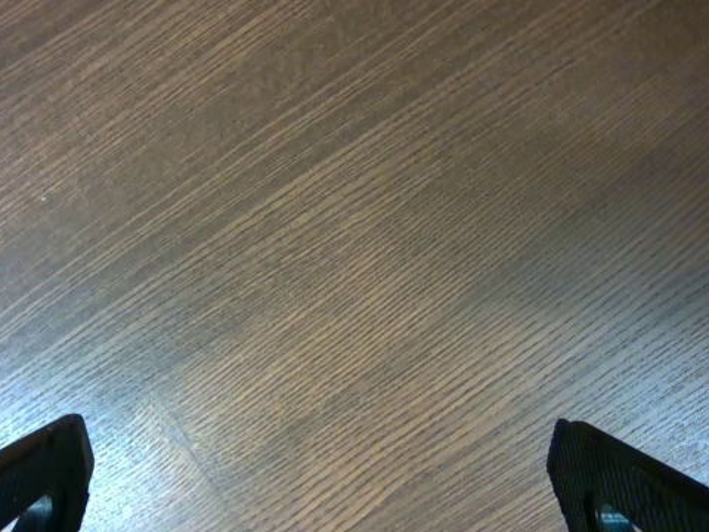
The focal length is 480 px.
The distance between the camera and point x=458, y=430 comes out to 8.5in.
From the lens, point x=313, y=263 is about 8.6in away.
From the lens, point x=337, y=325 is about 8.6in away.
A string stretched from point x=575, y=299 to point x=337, y=325 would measure 4.2in.
Point x=575, y=299 sits 8.6in from the camera.
Taking depth into account, point x=203, y=299 and point x=313, y=263 are 2.1in apart.
Measured from the camera, point x=3, y=127 is 8.6in away.
Measured in 3D, the distance from point x=272, y=95 to point x=458, y=430 is 6.9in.
